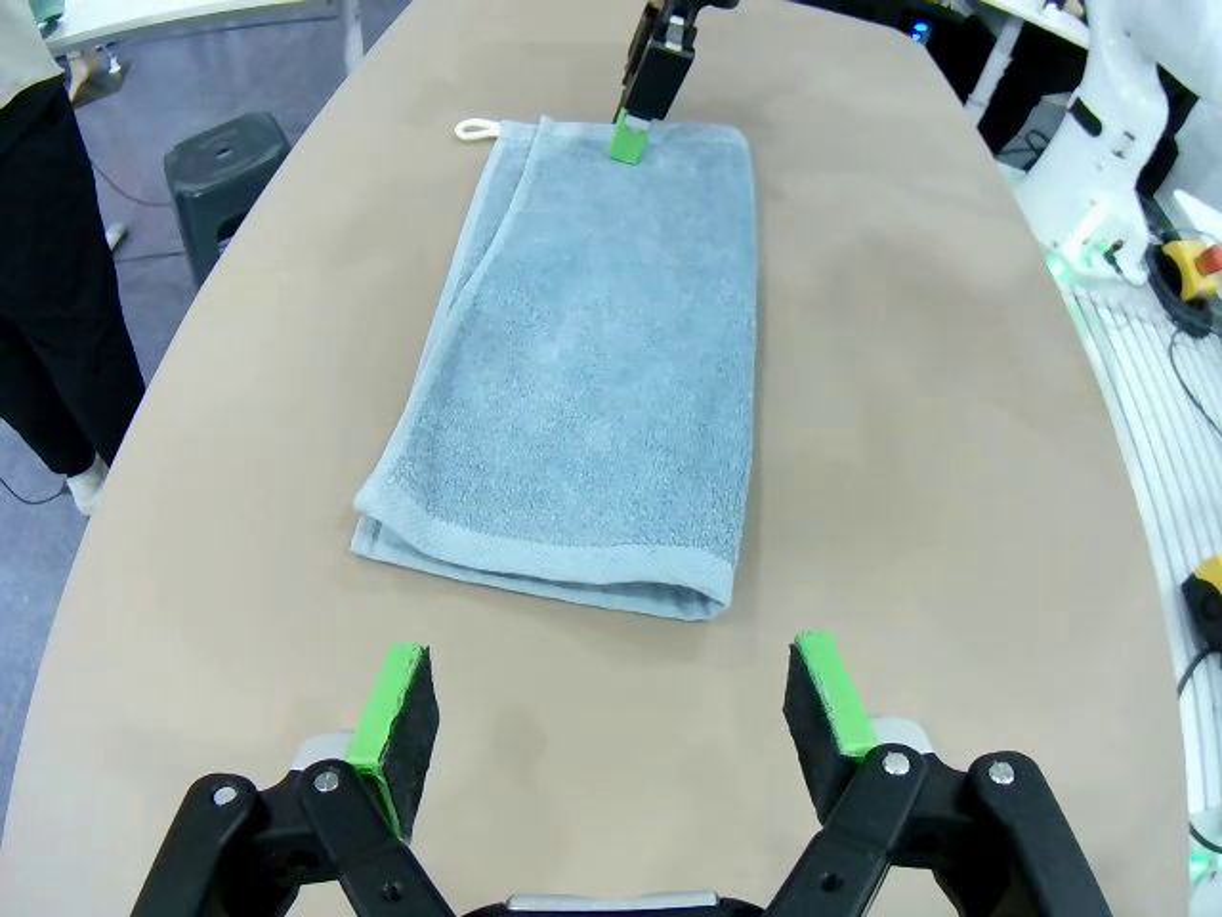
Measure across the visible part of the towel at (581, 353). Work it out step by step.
Real size ≈ 17.4 cm
Endpoints: (432, 328), (754, 382)
Size in the image = √((754 − 432)² + (382 − 328)²) = 326 px
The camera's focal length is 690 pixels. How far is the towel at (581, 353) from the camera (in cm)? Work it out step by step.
Depth = focal length × real size ÷ size in the image = 690 × 17.4 ÷ 326 = 36.8 cm
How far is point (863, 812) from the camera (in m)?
0.083
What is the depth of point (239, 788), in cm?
8.8
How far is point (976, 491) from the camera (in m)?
0.339
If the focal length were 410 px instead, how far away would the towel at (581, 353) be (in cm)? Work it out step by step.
Depth = focal length × real size ÷ size in the image = 410 × 17.4 ÷ 326 = 21.9 cm
